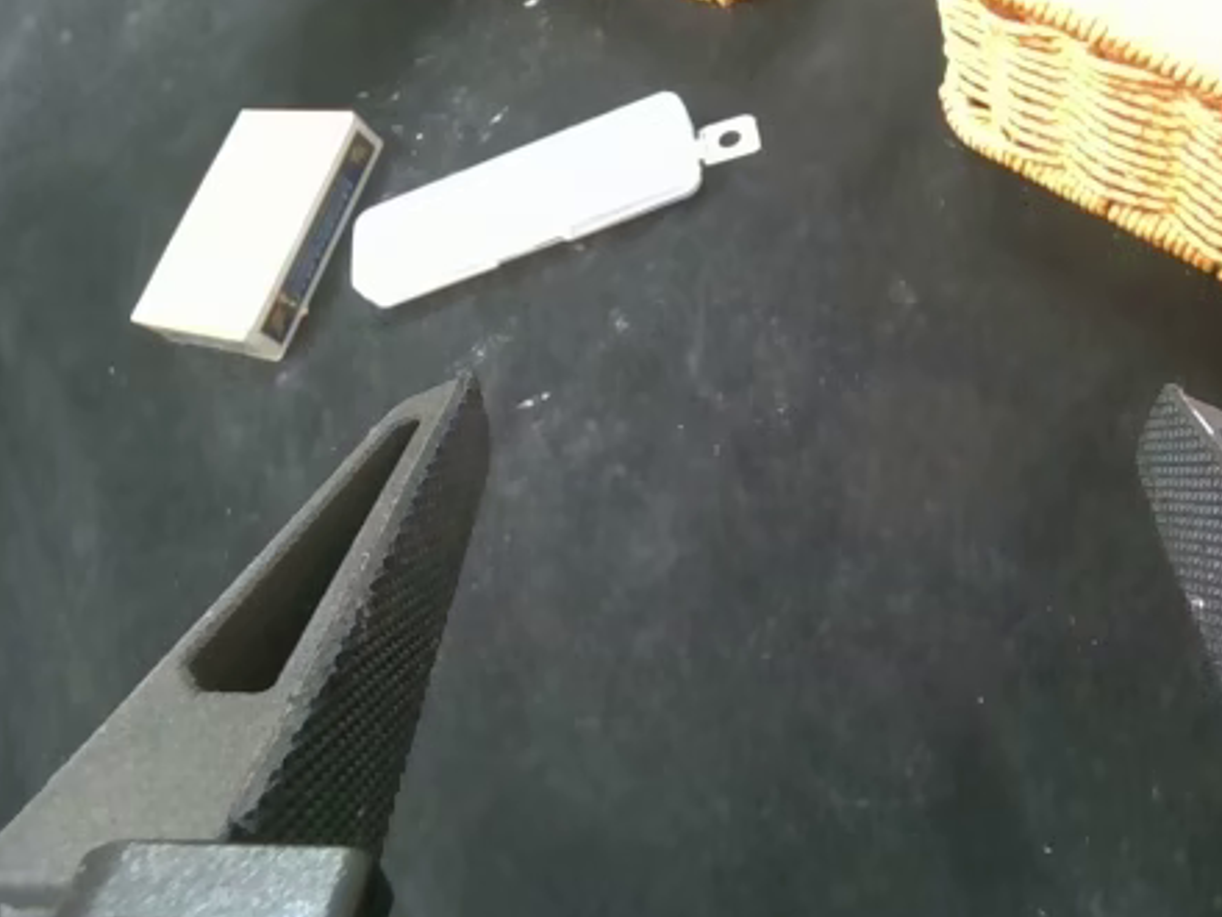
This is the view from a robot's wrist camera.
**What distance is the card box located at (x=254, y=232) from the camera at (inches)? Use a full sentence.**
The card box located at (x=254, y=232) has a depth from the camera of 13.0 in.

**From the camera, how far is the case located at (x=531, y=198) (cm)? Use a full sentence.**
The case located at (x=531, y=198) has a depth from the camera of 30.1 cm.

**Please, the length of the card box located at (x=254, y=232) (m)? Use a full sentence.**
The maximum extent of the card box located at (x=254, y=232) is roughly 0.099 m.

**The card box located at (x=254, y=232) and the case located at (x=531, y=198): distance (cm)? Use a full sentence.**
The card box located at (x=254, y=232) and the case located at (x=531, y=198) sit about 11.3 cm from each other.

